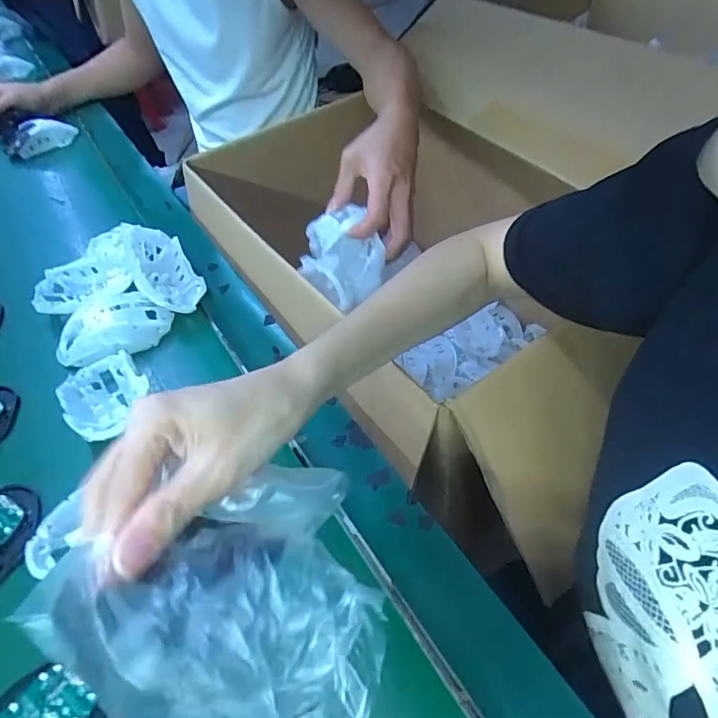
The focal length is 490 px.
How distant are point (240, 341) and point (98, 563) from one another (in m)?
0.303

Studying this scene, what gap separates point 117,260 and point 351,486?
359 mm

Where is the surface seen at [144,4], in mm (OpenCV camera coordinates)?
(-322, -531, 730)

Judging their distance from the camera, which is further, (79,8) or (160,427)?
(79,8)

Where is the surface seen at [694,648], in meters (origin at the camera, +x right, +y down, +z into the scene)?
(0.138, 0.119, 0.200)

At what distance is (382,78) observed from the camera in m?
0.613

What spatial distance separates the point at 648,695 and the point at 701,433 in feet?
0.410

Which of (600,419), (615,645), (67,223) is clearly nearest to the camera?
(615,645)

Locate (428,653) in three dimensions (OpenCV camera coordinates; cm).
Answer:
(4.3, 18.1, 29.8)

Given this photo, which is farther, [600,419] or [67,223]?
[67,223]

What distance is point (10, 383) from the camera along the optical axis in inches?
18.01

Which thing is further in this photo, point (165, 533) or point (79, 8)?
point (79, 8)

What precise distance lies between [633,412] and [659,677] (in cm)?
11.9

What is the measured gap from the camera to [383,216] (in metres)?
0.464

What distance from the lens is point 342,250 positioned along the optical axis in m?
0.497

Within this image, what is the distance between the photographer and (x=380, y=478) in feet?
1.220

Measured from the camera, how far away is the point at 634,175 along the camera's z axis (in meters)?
0.276

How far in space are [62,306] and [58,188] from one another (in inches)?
11.97

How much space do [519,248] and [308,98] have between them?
2.376 feet

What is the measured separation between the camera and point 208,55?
0.791 meters

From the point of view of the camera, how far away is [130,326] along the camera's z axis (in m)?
0.470

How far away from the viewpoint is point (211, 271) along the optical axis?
55.4cm

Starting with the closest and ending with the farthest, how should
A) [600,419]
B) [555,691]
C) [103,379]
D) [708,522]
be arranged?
[708,522] → [555,691] → [600,419] → [103,379]
